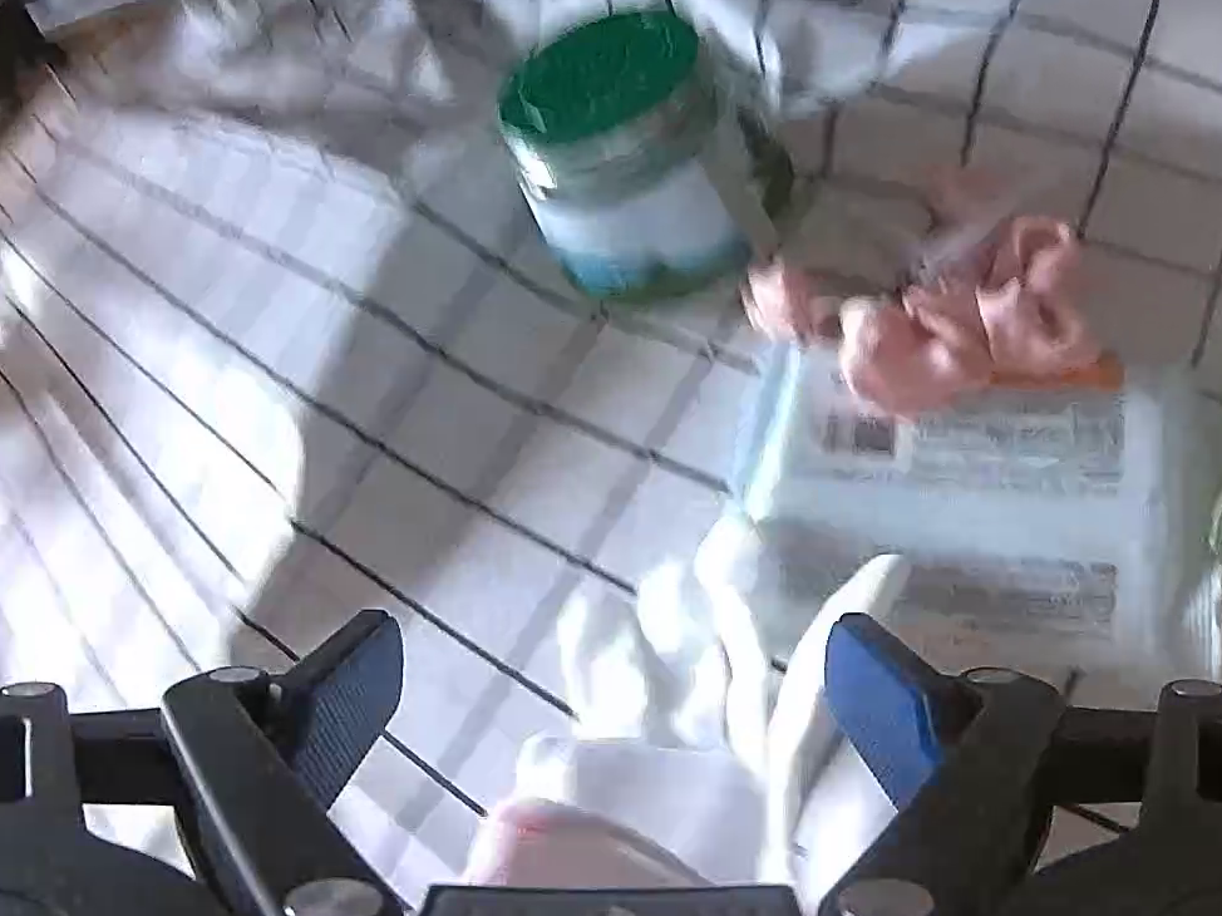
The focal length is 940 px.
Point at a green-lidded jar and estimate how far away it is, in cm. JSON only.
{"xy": [656, 181], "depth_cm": 26.5}
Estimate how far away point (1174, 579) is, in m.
0.207
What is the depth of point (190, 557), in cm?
35.6
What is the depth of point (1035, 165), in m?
0.279
